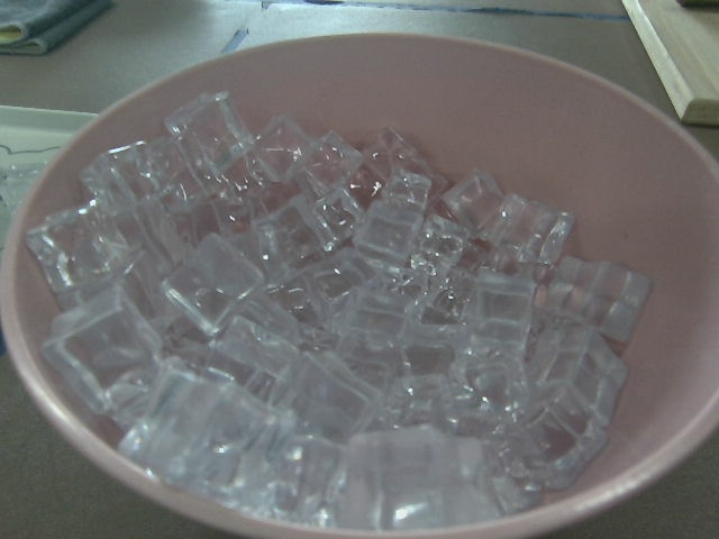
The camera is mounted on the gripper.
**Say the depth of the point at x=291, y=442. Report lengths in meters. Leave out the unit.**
0.110

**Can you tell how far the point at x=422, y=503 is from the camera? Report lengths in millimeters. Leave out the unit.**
101

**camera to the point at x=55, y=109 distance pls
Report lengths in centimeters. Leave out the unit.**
37.1

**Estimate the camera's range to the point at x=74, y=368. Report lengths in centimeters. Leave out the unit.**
11.7

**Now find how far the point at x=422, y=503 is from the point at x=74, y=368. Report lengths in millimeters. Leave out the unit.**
81

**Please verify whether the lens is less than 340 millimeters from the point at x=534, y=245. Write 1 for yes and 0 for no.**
1

